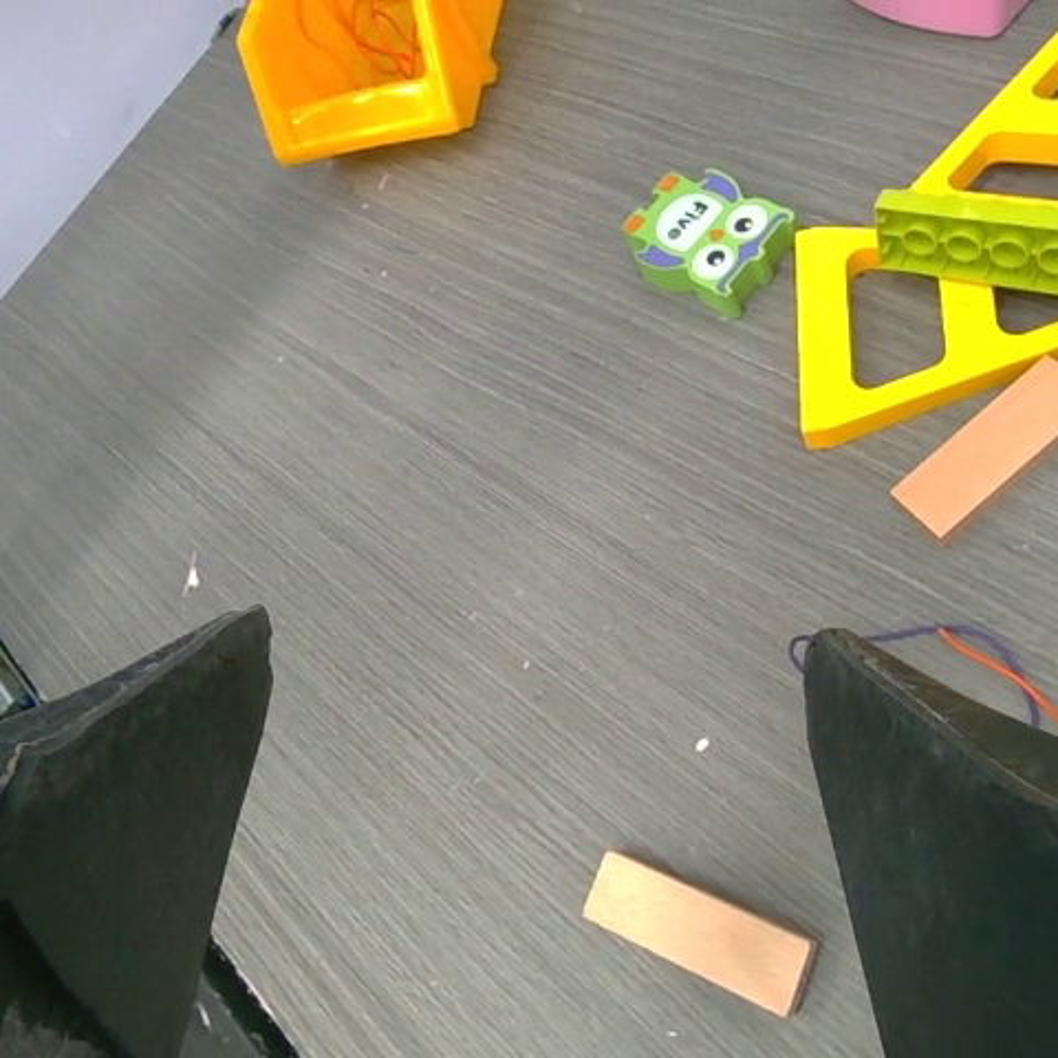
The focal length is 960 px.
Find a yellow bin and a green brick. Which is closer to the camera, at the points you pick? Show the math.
Yellow bin: at (349, 54), depth ≈ 56.3 cm
Green brick: at (1037, 247), depth ≈ 33.0 cm
Compare the depths: 33.0 < 56.3
Answer: green brick
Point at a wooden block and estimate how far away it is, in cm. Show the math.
Position in the image: (750, 957)
Edge pixels: (593, 886), (804, 981)
Span in pixels = √((804 − 593)² + (981 − 886)²) = 231 px
Physical span ≈ 7.5 cm
Distance = focal length × physical span ÷ span in pixels = 960 × 7.5 ÷ 231 = 31.2 cm
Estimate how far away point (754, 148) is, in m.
0.444
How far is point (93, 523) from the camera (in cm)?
53.1
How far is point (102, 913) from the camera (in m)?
0.095
